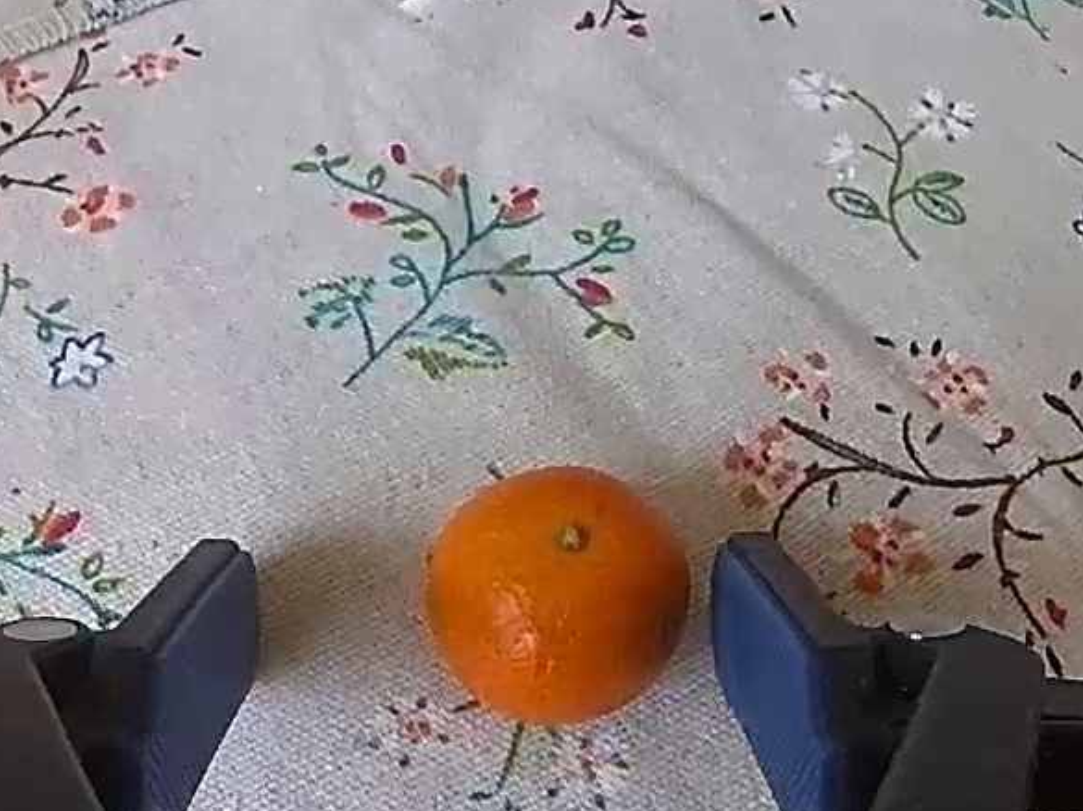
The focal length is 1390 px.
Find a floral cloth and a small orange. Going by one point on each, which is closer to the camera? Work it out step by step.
Floral cloth: pixel (161, 232), depth ≈ 20.8 cm
Small orange: pixel (558, 593), depth ≈ 14.7 cm
Depths: 14.7 < 20.8
Closer: small orange
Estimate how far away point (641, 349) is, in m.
0.194
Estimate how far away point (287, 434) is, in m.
0.184
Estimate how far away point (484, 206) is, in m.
0.211
